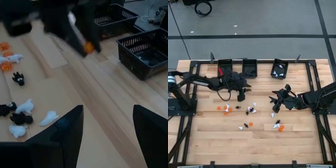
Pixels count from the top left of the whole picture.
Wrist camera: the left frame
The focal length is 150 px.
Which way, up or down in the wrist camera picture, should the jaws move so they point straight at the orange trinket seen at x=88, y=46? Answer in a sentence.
In the camera picture, the jaws need to travel toward the orange trinket seen at x=88, y=46 by going up.
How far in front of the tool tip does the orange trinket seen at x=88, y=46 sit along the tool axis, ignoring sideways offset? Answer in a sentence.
To be level with the orange trinket seen at x=88, y=46, the gripper must still advance 0.154 m.
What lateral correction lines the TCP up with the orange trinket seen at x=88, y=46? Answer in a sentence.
The left/right gap between the gripper fingers and the orange trinket seen at x=88, y=46 measures 0.019 m left.
